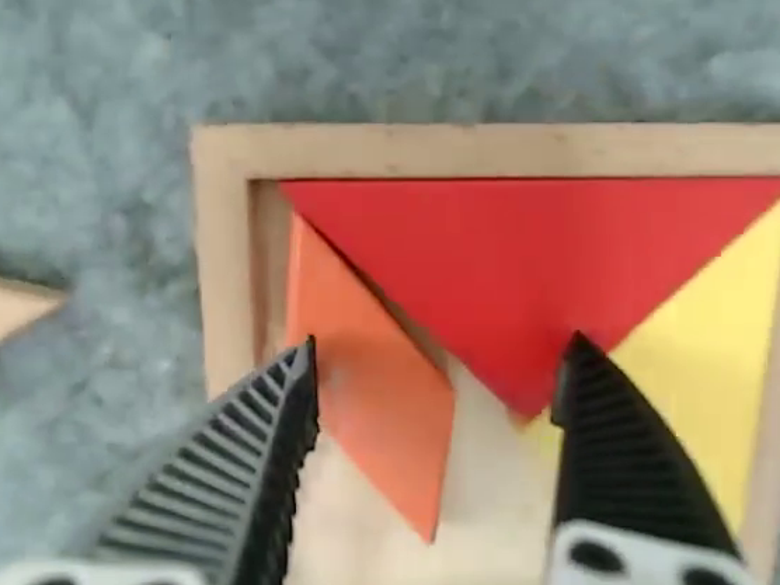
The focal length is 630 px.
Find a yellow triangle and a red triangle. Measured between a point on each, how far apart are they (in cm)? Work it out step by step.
Yellow triangle: at (697, 355), depth ≈ 13.0 cm
Red triangle: at (507, 264), depth ≈ 12.3 cm
Difference across the image ≈ 4.4 cm
Depth difference = 13.0 - 12.3 = 0.7 cm
Distance = sqrt(difference across the image^2 + depth difference^2) = sqrt(4.4^2 + 0.7^2) = 4.5 cm
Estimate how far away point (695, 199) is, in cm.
12.2
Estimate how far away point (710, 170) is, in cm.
12.1
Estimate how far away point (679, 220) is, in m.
0.123
